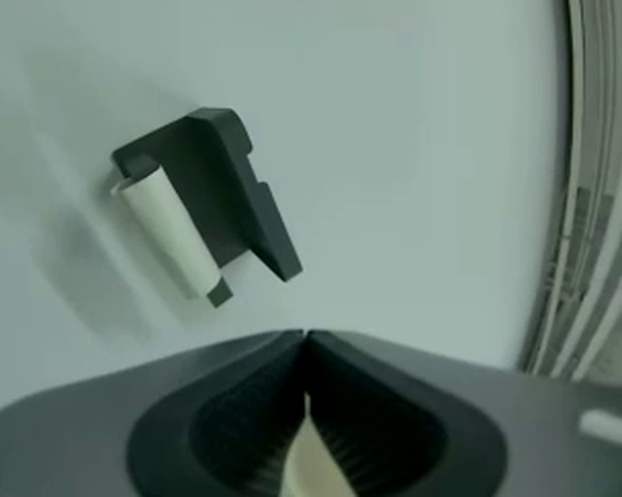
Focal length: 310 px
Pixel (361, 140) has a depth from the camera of 0.352 m.
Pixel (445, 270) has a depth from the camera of 0.561 m.
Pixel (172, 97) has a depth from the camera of 0.234 m.
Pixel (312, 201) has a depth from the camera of 0.349 m.
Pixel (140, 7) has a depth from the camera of 0.186 m.
